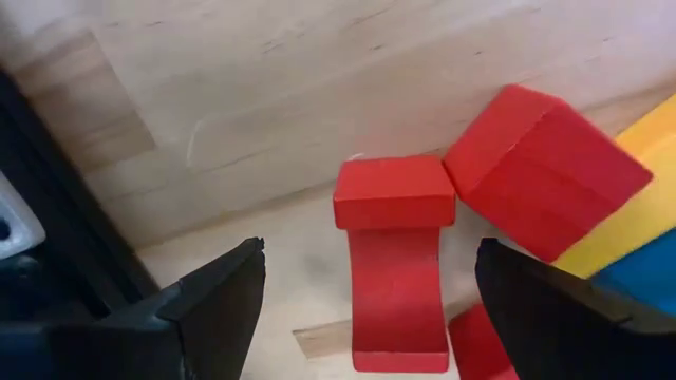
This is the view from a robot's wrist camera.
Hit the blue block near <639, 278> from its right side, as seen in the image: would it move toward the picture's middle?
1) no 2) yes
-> 2)
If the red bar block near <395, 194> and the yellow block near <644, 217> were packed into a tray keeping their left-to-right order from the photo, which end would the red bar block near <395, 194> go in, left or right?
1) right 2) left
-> 2)
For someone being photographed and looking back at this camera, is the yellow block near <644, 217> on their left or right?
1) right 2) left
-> 2)
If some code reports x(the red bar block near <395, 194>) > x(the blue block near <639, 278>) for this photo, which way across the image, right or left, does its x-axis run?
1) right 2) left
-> 2)
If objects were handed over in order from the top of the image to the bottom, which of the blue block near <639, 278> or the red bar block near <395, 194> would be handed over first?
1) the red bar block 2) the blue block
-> 1)
